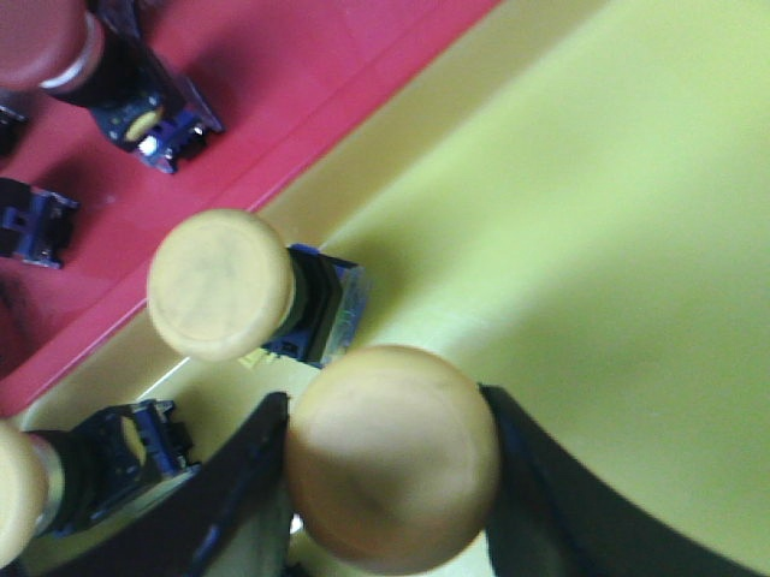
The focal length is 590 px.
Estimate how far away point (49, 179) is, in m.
0.261
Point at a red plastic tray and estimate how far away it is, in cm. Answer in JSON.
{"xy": [295, 71], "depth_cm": 23.7}
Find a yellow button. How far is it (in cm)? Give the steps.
Location: (220, 283)
Edges: (221, 209), (221, 360)
Apparent span = 360 - 209 = 151 px
True span ≈ 3.7 cm
Depth = focal length * true span / apparent span = 590 * 3.7 / 151 = 14.5 cm
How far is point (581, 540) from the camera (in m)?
0.066
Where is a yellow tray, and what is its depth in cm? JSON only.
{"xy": [551, 209], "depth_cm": 20.2}
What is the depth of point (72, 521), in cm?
17.1
